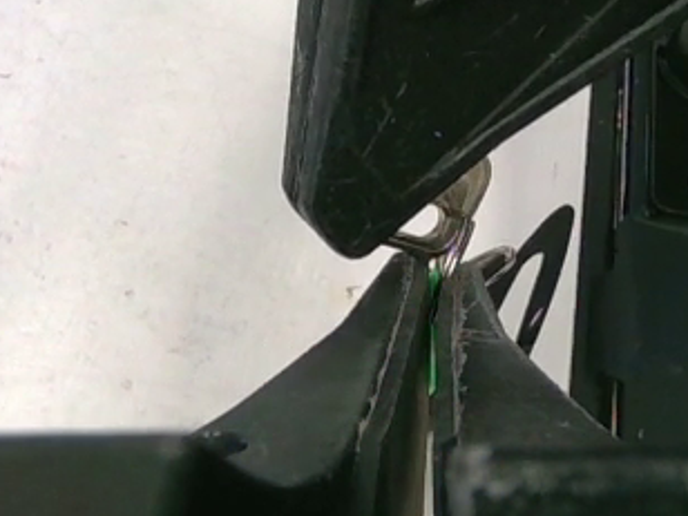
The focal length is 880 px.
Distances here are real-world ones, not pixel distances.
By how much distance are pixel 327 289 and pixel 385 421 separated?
341 mm

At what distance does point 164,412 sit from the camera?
0.398 meters

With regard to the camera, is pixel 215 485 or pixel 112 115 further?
pixel 112 115

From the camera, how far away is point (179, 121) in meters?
0.471

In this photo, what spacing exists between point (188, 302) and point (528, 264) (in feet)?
0.532

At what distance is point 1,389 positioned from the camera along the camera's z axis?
0.404m

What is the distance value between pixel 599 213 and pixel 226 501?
42.4 centimetres

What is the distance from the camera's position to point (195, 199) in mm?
448

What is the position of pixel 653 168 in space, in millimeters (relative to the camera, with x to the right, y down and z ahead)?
(162, -46, 442)

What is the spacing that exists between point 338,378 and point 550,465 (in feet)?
0.202

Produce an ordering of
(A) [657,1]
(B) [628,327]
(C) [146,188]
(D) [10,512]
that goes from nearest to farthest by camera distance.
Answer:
1. (D) [10,512]
2. (A) [657,1]
3. (B) [628,327]
4. (C) [146,188]

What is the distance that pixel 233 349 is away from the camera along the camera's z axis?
41.1 centimetres

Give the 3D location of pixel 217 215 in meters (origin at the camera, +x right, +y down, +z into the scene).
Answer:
(-0.061, -0.022, 0.444)

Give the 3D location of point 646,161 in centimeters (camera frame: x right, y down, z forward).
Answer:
(16.0, -5.0, 44.8)

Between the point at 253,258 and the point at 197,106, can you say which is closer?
the point at 253,258

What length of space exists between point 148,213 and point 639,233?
0.805ft

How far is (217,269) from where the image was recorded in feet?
1.410

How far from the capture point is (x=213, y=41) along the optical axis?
1.631 ft

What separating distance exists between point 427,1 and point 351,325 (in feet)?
0.146

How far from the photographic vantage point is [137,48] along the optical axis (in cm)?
49.6

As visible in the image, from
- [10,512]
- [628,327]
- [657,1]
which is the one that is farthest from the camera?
[628,327]

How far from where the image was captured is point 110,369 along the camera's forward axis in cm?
40.7

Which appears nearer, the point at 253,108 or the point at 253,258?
the point at 253,258
